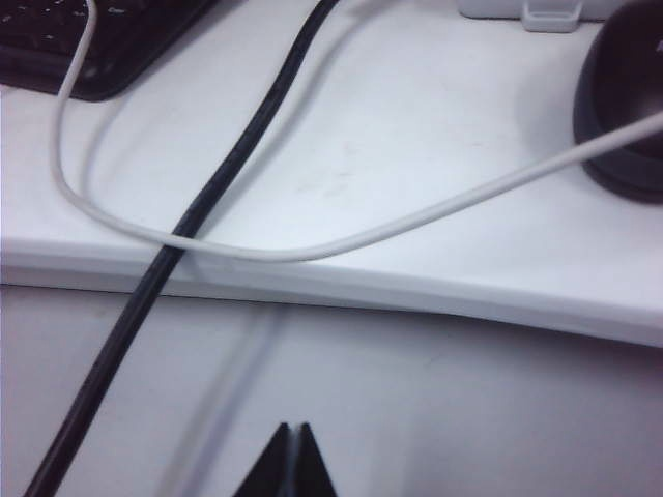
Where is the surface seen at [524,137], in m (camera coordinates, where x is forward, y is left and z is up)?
(0.169, -0.067, 0.039)

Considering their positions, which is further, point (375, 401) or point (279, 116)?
point (279, 116)

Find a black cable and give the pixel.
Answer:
(160,271)

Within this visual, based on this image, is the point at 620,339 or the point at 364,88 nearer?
the point at 620,339

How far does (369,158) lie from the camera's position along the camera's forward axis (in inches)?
6.72

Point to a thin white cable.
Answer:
(414,223)

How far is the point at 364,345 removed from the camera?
16.3 cm

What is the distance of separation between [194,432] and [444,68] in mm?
172

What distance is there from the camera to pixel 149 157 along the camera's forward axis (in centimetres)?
18.7

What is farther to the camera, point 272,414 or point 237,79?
point 237,79

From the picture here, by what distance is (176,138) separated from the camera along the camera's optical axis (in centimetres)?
19.3

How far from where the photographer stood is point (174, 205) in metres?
0.17

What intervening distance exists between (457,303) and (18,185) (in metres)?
0.17

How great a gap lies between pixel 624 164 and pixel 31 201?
202 mm

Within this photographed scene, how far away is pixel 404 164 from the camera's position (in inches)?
6.57

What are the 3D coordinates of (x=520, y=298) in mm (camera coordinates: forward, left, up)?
(129, -50, -14)

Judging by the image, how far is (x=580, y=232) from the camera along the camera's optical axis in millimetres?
139

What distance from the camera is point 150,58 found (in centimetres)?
23.2

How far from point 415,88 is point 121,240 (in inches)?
5.06
